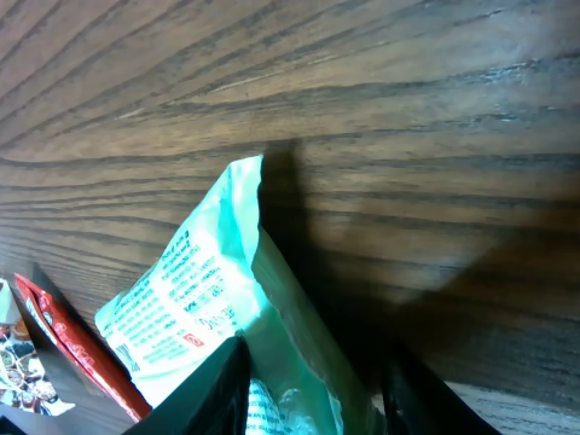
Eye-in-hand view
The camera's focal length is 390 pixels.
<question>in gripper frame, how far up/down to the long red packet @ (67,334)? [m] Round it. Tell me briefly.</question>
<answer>Move 0.07 m down.</answer>
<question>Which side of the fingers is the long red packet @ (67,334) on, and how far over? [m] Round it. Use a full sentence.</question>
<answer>The left-right offset of the long red packet @ (67,334) with respect to the end effector is 0.14 m left.</answer>
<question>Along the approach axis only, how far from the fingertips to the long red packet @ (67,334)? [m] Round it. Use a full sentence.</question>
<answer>For the fingertips to be even with the long red packet @ (67,334), the arm must advance 0.09 m.</answer>
